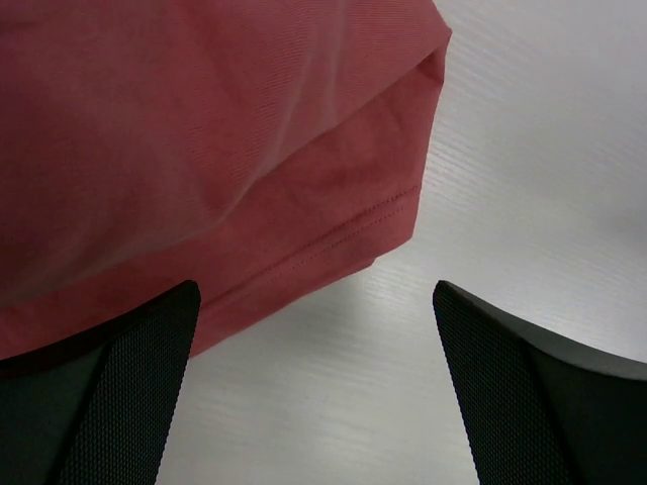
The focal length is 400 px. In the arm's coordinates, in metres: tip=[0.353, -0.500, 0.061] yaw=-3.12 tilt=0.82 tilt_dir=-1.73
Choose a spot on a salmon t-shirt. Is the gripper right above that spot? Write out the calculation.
Salmon t-shirt: at (233, 146)
Going straight down, the gripper lands at: (302, 278)
Gap right in the image ≈ -0.030 m
Gap up in the image ≈ 0.056 m
Image right, in the arm's axes = (cos(yaw), sin(yaw)) = (cos(-3.12), sin(-3.12)) = (-1.000, -0.022)
Image up, in the arm's axes = (-sin(yaw), cos(yaw)) = (0.022, -1.000)
Move = gap right × image right + gap up × image up = -0.030 × (-1.000, -0.022) + 0.056 × (0.022, -1.000) = (0.031, -0.055) m
New position = tip + move = (0.353, -0.500) + (0.031, -0.055) = (0.384, -0.555) m
Distance to move = √(0.031² + (-0.055)²) = 0.063 m
Lined up (within 0.02 m)? 0.063 ≥ 0.02, so no
